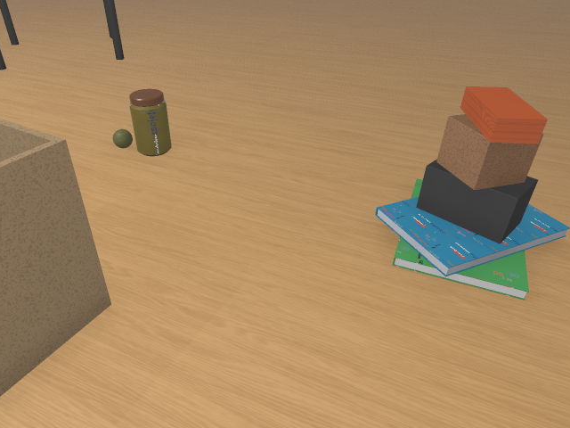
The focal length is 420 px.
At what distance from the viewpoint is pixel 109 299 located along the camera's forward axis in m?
0.505

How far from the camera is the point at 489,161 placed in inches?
21.42

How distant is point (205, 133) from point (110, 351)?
59.8cm

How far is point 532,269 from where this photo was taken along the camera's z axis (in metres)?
0.597

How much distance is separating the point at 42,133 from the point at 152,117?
0.415 m

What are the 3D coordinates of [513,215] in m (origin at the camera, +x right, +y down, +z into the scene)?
(0.298, 0.002, 0.573)

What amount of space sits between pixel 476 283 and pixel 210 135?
622mm

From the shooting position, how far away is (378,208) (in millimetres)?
657

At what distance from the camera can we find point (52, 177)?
15.23 inches

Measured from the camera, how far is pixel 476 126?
56.0cm

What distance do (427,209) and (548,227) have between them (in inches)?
6.48

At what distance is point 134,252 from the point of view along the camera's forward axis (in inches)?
23.37

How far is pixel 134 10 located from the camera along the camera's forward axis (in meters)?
2.351

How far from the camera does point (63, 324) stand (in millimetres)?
450

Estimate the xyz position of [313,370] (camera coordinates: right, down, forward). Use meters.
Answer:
(0.030, 0.164, 0.447)

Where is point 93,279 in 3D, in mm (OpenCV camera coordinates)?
(-220, 75, 472)
